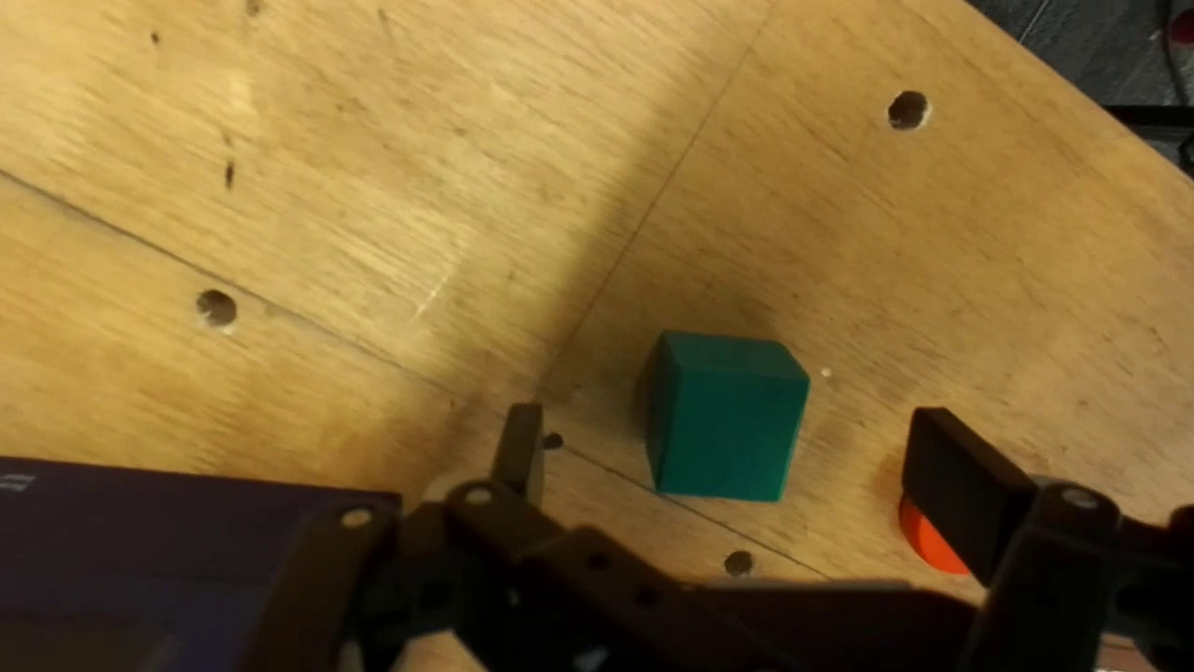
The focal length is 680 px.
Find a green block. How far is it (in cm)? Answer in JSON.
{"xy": [732, 420], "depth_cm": 15.8}
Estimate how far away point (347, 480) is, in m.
0.19
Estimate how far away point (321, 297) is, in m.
0.17
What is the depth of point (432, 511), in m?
0.12
